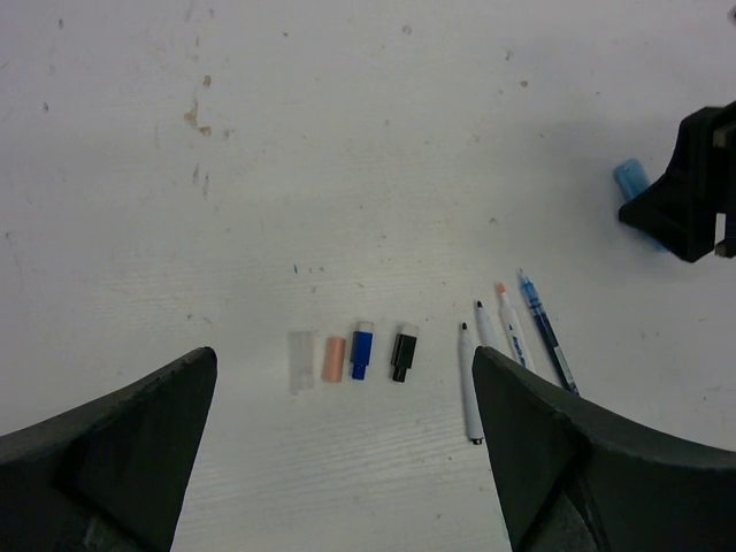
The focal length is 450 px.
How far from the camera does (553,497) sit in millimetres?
87

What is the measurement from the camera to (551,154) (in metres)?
0.372

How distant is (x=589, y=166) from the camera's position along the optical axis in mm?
378

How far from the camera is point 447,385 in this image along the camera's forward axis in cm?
32.8

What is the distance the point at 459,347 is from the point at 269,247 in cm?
15.6

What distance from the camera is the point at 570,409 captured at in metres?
0.092

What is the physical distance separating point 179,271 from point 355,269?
4.74 inches

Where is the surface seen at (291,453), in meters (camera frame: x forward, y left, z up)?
(0.301, 0.056, -0.117)

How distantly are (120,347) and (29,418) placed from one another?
6.5cm

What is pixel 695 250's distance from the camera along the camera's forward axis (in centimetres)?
30.0

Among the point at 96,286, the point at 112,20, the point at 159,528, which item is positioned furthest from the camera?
the point at 112,20

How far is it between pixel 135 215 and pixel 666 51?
0.477m

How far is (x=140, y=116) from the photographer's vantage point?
0.309m

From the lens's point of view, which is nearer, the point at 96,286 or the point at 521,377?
the point at 521,377

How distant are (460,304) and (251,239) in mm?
160

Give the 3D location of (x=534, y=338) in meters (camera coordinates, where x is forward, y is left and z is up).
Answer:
(0.346, -0.123, -0.046)

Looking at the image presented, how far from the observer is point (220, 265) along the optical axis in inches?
12.09

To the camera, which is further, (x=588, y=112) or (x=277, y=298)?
(x=588, y=112)

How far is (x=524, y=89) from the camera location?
1.230ft

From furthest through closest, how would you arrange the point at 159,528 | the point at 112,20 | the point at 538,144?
the point at 538,144 > the point at 112,20 > the point at 159,528

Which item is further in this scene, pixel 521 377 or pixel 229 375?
pixel 229 375

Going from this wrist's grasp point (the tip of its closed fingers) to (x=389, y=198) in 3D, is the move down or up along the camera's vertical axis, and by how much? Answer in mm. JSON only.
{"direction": "up", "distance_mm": 85}

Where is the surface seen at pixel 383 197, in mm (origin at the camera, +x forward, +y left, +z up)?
(337, -6, 62)

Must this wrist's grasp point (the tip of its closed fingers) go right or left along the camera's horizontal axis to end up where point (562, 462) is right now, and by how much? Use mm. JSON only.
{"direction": "right", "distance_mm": 43}

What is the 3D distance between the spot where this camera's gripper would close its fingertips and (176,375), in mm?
54

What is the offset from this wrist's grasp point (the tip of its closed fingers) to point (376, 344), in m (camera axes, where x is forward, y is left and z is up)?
(0.174, -0.009, -0.022)
